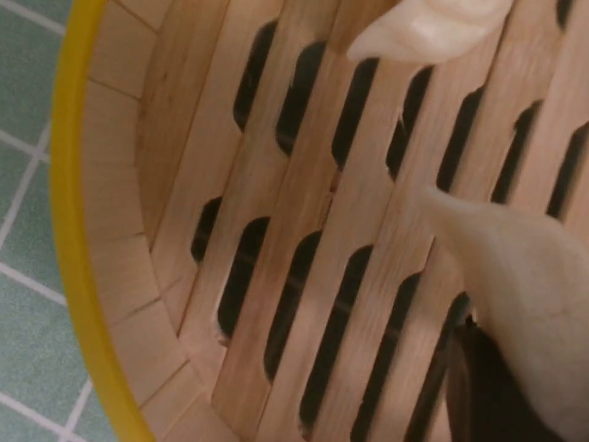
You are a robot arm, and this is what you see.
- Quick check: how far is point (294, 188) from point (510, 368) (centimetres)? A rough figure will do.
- 8 centimetres
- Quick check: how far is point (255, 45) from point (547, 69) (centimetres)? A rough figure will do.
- 8 centimetres
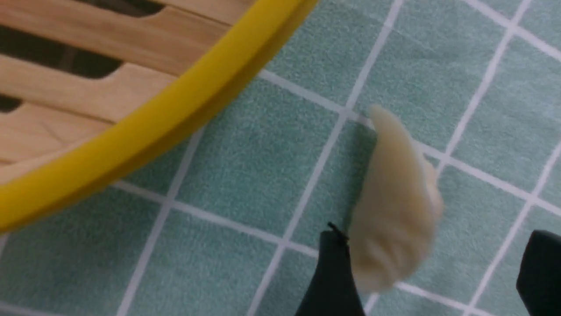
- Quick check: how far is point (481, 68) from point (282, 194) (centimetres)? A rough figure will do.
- 8 centimetres
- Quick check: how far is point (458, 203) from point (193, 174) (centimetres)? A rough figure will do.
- 10 centimetres
